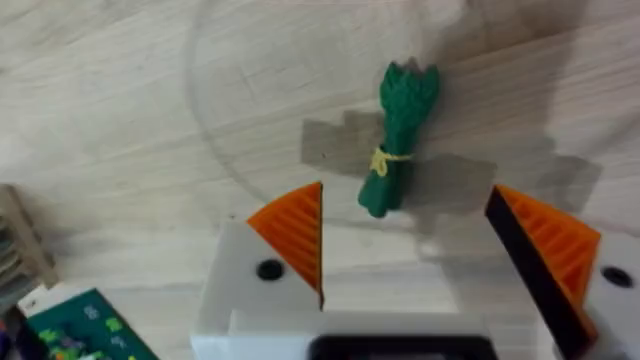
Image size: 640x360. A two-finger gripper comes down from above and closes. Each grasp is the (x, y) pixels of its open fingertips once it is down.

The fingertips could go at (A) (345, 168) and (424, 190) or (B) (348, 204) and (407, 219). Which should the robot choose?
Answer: A

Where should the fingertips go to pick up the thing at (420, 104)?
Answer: [[362, 135], [431, 149]]

